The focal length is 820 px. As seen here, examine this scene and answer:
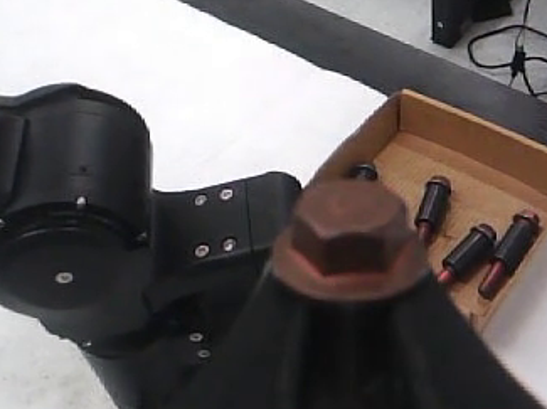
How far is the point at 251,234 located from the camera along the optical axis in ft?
1.146

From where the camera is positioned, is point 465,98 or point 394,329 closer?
point 394,329

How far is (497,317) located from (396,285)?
1.599 feet

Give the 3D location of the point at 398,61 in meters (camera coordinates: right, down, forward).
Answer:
(0.114, -0.130, 0.745)

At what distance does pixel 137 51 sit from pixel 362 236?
728mm

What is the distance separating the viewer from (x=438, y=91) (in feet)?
2.339

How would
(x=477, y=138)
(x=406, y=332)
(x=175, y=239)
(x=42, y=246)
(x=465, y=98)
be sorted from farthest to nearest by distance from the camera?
(x=465, y=98) → (x=477, y=138) → (x=175, y=239) → (x=42, y=246) → (x=406, y=332)

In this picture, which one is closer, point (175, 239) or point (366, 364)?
point (366, 364)

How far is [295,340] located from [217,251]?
257mm

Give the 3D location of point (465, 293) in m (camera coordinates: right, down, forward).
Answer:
(0.133, 0.062, 0.578)

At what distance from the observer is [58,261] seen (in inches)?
12.74

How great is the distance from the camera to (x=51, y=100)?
337mm

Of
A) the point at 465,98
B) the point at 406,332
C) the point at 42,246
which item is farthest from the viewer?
the point at 465,98

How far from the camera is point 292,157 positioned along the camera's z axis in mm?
684

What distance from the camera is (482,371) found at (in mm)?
87

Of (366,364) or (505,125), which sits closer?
(366,364)

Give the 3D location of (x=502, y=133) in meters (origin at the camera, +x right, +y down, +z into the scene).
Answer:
(0.175, -0.053, 0.619)

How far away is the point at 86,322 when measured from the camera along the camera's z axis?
1.164 feet

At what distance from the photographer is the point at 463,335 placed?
0.093 m

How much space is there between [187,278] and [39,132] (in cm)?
8.4

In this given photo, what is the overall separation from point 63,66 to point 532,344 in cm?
49.6

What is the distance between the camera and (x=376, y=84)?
28.70 inches

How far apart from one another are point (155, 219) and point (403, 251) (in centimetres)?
26.3
